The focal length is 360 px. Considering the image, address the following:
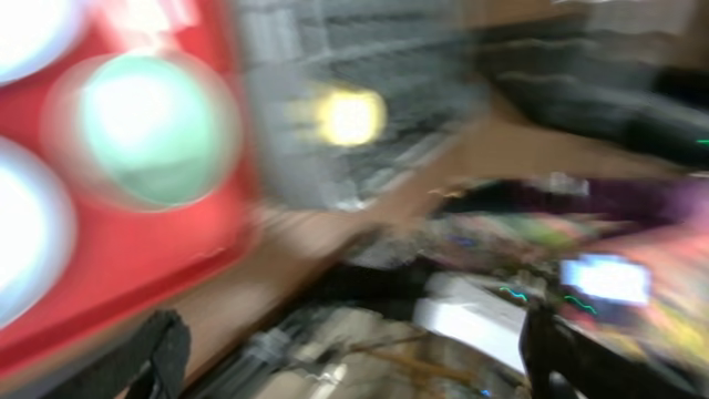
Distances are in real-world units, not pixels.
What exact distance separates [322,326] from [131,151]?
304 millimetres

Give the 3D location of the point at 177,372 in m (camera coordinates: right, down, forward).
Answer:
(-0.046, 0.044, 0.091)

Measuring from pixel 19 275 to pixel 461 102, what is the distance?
2.176 ft

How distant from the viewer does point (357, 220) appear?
1.823 ft

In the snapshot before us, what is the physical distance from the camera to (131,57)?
24.8 centimetres

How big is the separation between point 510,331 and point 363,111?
0.278m

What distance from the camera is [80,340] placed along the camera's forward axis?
10.60 inches

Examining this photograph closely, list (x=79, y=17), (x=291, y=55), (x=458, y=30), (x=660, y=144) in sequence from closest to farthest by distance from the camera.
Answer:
(x=660, y=144) → (x=79, y=17) → (x=291, y=55) → (x=458, y=30)

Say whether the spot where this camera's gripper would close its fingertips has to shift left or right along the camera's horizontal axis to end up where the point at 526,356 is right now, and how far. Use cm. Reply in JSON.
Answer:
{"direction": "right", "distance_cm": 4.5}

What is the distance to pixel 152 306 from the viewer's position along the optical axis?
308mm

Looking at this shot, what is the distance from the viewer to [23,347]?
24.6cm

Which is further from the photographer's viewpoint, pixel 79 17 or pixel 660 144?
pixel 79 17

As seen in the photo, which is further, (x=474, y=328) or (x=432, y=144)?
(x=432, y=144)

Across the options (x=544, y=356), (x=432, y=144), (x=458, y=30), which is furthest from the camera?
(x=458, y=30)

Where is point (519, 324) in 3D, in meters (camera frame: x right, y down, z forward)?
(0.176, 0.134, 0.387)

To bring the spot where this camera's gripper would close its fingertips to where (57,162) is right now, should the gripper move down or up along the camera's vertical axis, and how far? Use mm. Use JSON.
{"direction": "up", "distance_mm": 61}

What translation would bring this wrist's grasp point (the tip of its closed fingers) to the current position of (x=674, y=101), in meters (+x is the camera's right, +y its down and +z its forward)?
(0.197, -0.095, 0.124)

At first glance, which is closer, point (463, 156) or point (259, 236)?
point (259, 236)

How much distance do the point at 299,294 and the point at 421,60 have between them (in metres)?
0.425

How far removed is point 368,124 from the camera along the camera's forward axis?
1.243 feet

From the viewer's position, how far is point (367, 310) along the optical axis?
48.5 cm

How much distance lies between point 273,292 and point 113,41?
0.292 meters

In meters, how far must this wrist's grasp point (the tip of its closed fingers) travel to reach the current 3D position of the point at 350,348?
0.459

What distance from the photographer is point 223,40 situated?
0.350m

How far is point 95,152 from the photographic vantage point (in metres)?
0.274

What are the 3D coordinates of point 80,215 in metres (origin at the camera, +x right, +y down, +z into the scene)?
(-0.208, 0.011, 0.269)

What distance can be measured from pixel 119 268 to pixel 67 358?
72mm
